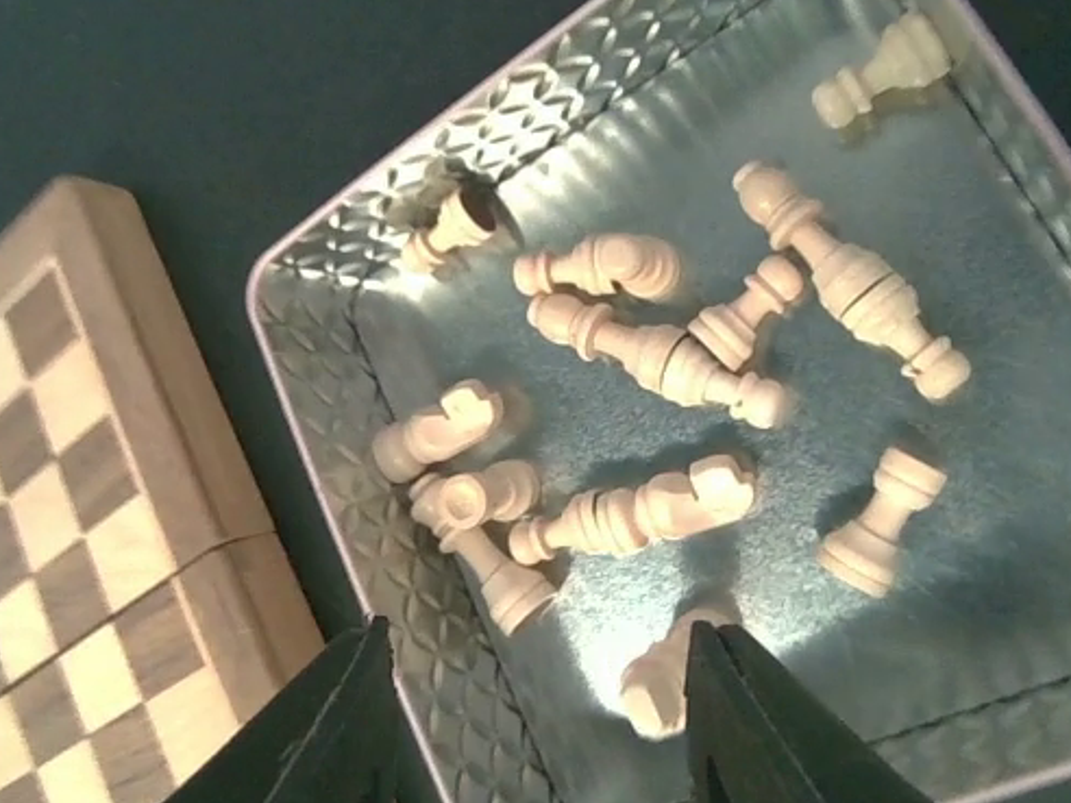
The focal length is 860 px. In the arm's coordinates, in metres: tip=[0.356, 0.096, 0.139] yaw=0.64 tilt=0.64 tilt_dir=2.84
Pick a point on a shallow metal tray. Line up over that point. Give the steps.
Shallow metal tray: at (1043, 643)
Where the gripper would land: (745, 533)
Gap right in the image ≈ 0.063 m
Gap up in the image ≈ -0.021 m
Image right, in the arm's axes = (cos(yaw), sin(yaw)) = (cos(0.64), sin(0.64)) = (0.802, 0.597)
Image up, in the arm's axes = (-sin(yaw), cos(yaw)) = (-0.597, 0.802)
Move = gap right × image right + gap up × image up = 0.063 × (0.802, 0.597) + (-0.021) × (-0.597, 0.802) = (0.063, 0.021) m
Target = tip + move = (0.356, 0.096) + (0.063, 0.021) = (0.419, 0.117) m
Distance to move = √(0.063² + 0.021²) = 0.066 m
Already lined up (within 0.02 m)? 0.066 ≥ 0.02, so no
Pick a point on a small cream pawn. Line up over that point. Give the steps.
Small cream pawn: at (856, 551)
Where the gripper would land: (745, 533)
Gap right in the image ≈ 0.027 m
Gap up in the image ≈ -0.001 m
Image right, in the arm's axes = (cos(yaw), sin(yaw)) = (cos(0.64), sin(0.64)) = (0.802, 0.597)
Image up, in the arm's axes = (-sin(yaw), cos(yaw)) = (-0.597, 0.802)
Move = gap right × image right + gap up × image up = 0.027 × (0.802, 0.597) + (-0.001) × (-0.597, 0.802) = (0.022, 0.015) m
Target = tip + move = (0.356, 0.096) + (0.022, 0.015) = (0.378, 0.111) m
Distance to move = √(0.022² + 0.015²) = 0.027 m
Already lined up (within 0.02 m)? 0.027 ≥ 0.02, so no
